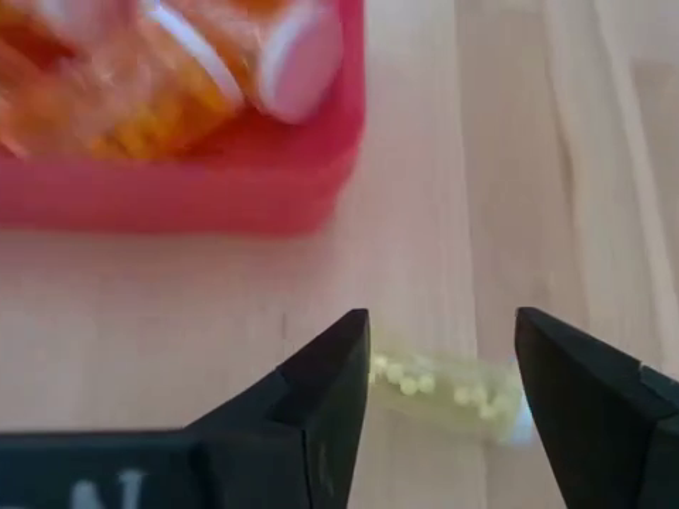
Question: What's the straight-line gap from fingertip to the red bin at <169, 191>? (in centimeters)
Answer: 9.3 cm.

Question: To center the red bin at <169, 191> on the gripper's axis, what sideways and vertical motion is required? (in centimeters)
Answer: Left 8.2 cm; up 2.6 cm.

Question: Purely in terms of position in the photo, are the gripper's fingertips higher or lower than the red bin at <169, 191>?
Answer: Lower.

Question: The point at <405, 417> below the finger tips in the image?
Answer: Yes.

